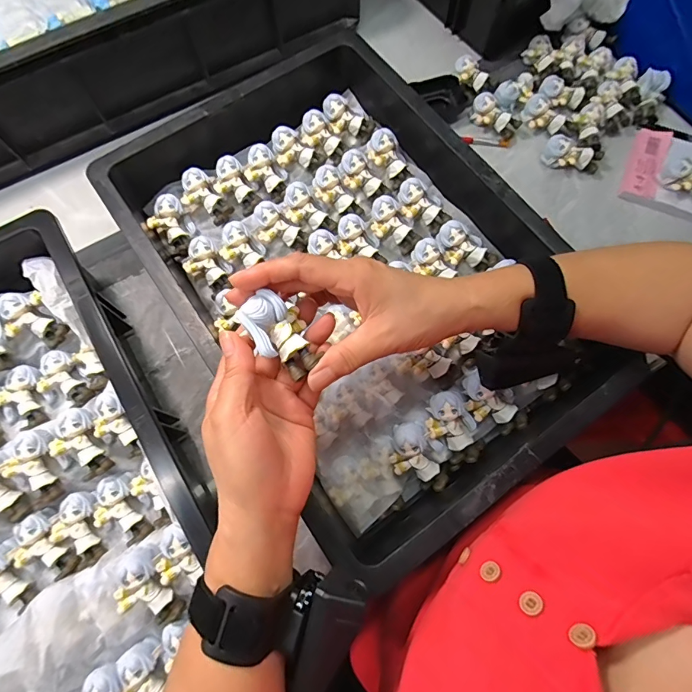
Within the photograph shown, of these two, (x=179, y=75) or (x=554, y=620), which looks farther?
(x=179, y=75)

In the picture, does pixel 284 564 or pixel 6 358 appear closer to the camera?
pixel 284 564

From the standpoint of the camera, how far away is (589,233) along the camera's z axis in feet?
1.47

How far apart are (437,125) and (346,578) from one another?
1.277 ft

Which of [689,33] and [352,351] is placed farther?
[689,33]

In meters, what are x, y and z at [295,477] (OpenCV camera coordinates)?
(-0.030, 0.078, 0.244)

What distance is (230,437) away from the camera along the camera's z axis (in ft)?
0.73

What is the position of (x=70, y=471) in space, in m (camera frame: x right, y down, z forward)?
(-0.238, 0.109, 0.355)

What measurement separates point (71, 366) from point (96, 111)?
0.29 meters

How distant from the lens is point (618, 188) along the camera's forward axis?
44.8 cm

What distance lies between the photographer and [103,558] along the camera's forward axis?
33.6 centimetres

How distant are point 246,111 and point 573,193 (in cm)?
37.1

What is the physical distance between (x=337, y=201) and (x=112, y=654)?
0.44 metres

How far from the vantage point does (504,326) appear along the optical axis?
28.9 cm

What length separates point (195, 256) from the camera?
1.291 feet

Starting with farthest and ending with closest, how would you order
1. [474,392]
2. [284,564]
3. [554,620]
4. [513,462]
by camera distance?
[474,392]
[513,462]
[284,564]
[554,620]

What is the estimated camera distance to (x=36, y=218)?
35.8cm

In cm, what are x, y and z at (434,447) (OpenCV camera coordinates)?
(7.7, 8.7, 35.5)

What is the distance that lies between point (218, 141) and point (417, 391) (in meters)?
0.34

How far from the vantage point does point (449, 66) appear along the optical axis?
20.56 inches

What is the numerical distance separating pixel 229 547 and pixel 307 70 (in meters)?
0.46

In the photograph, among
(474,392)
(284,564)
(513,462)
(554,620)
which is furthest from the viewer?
(474,392)

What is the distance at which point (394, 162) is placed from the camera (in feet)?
1.40
